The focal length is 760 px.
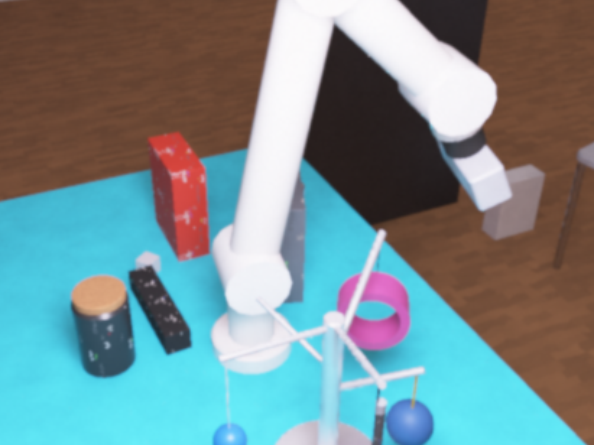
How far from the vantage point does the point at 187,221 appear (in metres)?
1.427

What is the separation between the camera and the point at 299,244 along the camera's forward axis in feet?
4.278

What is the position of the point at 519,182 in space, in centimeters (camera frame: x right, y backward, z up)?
(79.5, -276.3, 14.4)

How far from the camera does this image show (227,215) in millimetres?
1606

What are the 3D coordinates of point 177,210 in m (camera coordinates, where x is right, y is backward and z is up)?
(-0.224, -1.403, 0.023)

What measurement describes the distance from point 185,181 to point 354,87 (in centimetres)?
130.6

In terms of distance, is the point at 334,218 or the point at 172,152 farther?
the point at 334,218

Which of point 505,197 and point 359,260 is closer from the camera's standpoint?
point 505,197

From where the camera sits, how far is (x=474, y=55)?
2.723 meters

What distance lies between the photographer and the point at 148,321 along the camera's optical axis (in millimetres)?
1324

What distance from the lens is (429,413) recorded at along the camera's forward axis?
3.275 ft

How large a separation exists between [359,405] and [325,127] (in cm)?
154.0

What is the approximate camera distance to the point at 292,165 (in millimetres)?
1065

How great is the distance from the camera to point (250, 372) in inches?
48.12

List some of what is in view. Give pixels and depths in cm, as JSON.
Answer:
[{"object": "jar", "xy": [103, 327], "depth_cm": 114.7}, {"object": "ball", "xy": [230, 441], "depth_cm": 91.9}, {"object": "box", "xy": [179, 195], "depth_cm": 138.9}]

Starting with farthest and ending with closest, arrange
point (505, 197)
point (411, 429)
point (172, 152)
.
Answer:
point (172, 152) → point (505, 197) → point (411, 429)

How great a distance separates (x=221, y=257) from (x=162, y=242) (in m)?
0.392

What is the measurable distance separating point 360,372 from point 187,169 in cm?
47.2
